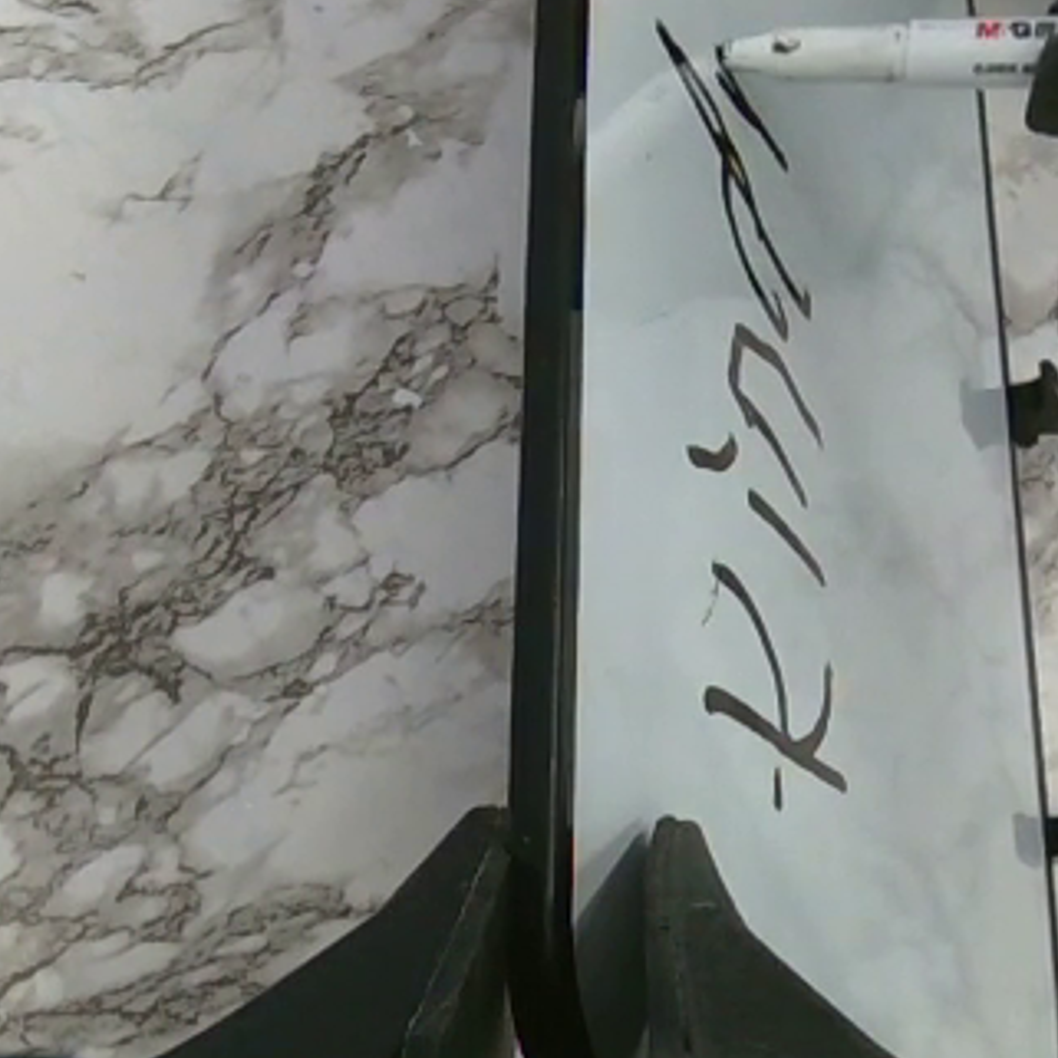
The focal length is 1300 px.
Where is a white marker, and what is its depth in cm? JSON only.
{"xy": [980, 54], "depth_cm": 19.3}
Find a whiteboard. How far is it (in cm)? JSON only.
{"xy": [802, 670], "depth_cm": 21.4}
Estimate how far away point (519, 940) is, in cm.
13.0
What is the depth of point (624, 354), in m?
0.163
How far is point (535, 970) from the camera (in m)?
0.129
